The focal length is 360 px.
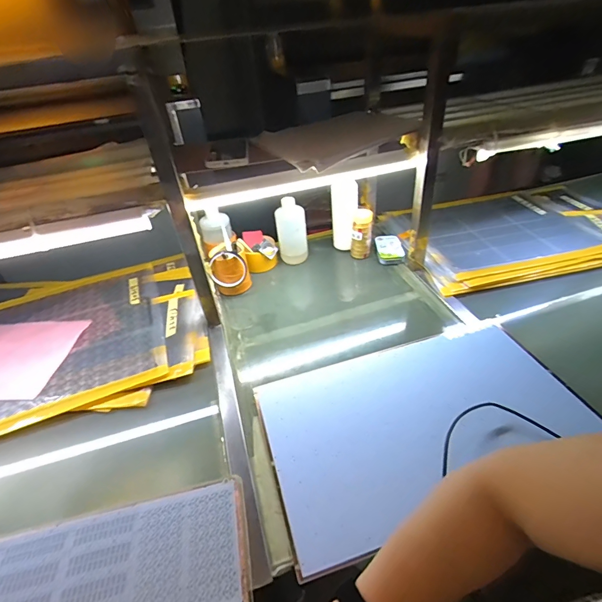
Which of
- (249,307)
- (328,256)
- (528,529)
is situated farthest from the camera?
(328,256)

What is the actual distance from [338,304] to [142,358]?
0.56 metres

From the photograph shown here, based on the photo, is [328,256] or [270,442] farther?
[328,256]

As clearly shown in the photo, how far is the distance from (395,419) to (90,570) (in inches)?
17.98

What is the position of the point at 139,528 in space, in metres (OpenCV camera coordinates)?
(-0.215, 0.302, 0.484)

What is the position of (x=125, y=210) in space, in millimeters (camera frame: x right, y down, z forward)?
(-296, -153, 614)

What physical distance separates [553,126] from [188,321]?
0.92m

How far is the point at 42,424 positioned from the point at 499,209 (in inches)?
48.65

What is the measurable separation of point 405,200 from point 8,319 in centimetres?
103.0

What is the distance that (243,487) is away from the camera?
517 millimetres

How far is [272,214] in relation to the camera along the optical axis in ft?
2.93

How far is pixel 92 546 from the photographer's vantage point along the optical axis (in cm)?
47.0

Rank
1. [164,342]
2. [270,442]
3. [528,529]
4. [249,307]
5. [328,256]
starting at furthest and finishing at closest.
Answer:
[328,256], [249,307], [164,342], [270,442], [528,529]

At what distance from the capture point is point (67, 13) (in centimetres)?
150.3

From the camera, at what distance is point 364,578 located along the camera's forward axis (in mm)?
327

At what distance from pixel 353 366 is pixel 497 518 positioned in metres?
0.37

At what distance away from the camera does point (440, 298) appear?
31.86 inches

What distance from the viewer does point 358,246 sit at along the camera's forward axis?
934 mm

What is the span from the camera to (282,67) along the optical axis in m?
1.82

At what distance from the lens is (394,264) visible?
3.041 ft

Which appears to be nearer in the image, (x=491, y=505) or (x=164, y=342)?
(x=491, y=505)

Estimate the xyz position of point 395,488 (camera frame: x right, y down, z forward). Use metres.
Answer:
(0.131, 0.260, 0.505)

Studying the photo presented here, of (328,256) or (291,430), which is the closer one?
(291,430)
